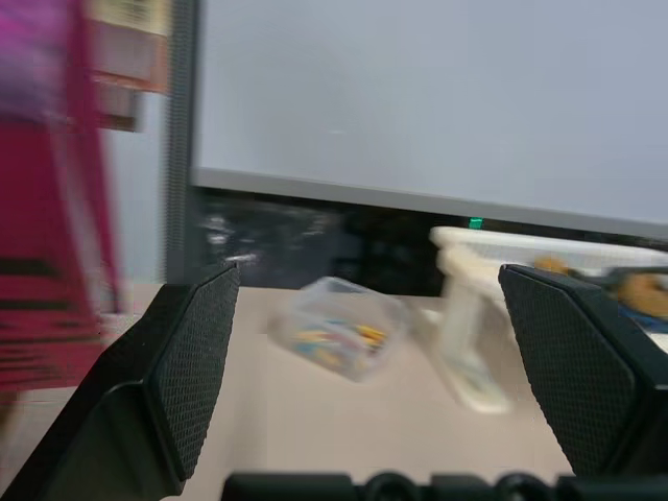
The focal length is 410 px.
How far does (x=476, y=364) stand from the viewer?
0.399 m

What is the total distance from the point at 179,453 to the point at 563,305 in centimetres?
7.4

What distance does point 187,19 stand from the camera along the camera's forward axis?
1.613 feet

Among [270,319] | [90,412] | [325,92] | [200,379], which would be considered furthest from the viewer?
[325,92]

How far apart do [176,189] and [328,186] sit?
8.94 inches

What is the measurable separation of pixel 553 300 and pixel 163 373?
0.072m

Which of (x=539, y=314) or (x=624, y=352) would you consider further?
(x=539, y=314)

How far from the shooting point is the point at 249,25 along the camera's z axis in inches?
20.31

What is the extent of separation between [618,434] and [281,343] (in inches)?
13.98

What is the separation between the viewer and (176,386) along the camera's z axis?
6.7cm

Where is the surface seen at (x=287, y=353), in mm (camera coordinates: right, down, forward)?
(-43, 97, 393)

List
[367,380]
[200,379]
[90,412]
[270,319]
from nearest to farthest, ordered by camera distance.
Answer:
[90,412] → [200,379] → [367,380] → [270,319]

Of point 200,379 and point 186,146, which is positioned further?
point 186,146

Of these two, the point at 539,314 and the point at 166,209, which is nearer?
the point at 539,314

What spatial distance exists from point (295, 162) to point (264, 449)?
407 millimetres

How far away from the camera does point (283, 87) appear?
548mm

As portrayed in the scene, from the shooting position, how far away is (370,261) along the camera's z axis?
0.753 m

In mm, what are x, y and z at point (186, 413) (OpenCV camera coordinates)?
(-25, 28, 71)

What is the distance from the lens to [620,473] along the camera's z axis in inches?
2.51

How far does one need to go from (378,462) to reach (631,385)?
252mm

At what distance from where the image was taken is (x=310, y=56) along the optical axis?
0.537 m

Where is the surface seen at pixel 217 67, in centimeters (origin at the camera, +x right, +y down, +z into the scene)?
(-14.9, -23.9, 53.0)

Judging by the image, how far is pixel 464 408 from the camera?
0.352 meters
